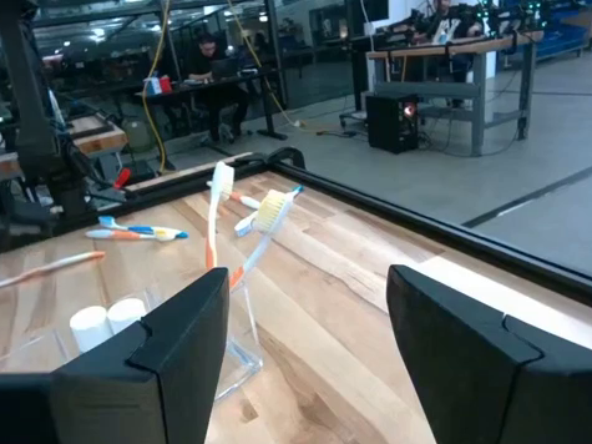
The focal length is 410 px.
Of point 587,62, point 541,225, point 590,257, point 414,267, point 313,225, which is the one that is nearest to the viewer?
point 414,267

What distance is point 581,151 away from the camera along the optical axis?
3.05 meters

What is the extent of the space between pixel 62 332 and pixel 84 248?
21.5 cm

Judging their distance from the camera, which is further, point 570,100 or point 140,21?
point 570,100

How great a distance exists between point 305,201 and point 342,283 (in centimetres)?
24.3

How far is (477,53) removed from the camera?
2.98 meters

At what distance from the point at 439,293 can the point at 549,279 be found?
0.34 m

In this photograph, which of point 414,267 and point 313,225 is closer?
point 414,267

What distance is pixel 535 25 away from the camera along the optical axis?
122.91 inches

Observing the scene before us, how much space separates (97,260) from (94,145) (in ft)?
3.91

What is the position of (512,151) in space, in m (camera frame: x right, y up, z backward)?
(1.714, 0.558, -3.272)

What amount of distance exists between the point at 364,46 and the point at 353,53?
462 mm

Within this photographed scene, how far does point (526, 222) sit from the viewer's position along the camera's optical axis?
222.5 centimetres

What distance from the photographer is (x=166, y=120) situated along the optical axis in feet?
15.15

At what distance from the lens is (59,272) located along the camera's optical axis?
0.54 m

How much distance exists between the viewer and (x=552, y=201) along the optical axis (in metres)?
2.41

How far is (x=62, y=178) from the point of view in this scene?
642 millimetres

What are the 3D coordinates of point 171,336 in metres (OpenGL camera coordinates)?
(-0.021, -0.019, -0.068)

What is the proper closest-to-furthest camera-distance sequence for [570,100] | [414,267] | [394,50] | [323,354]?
1. [323,354]
2. [414,267]
3. [394,50]
4. [570,100]

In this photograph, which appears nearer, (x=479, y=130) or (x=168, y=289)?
(x=168, y=289)

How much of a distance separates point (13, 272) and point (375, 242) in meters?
0.50

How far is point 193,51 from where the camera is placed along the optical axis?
14.145 ft

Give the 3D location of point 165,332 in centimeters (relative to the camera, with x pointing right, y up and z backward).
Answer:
(-2.3, -1.9, -6.9)
